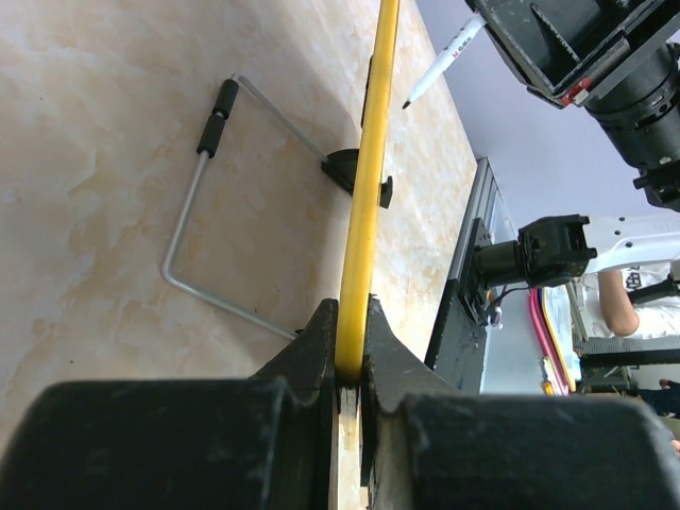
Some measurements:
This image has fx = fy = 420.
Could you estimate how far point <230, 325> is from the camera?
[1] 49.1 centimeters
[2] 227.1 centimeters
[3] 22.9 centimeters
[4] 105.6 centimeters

[3] 22.9 centimeters

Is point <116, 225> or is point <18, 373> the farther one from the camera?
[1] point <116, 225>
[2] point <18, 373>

[1] point <116, 225>

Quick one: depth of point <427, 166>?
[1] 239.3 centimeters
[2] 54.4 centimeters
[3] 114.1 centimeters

[2] 54.4 centimeters

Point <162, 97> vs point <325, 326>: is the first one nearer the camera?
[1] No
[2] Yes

[1] No

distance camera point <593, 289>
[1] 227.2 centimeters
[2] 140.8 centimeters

[2] 140.8 centimeters

